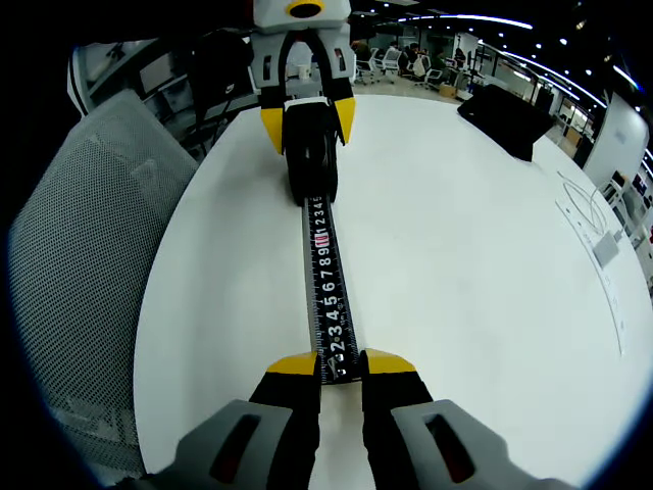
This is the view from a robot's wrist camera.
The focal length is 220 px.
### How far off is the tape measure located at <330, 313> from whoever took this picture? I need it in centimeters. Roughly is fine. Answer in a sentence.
Seen from the camera, the tape measure located at <330, 313> lies at a depth of 13 cm.

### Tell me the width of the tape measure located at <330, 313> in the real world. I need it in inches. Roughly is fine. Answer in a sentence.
In reality, the tape measure located at <330, 313> is 1 in wide.

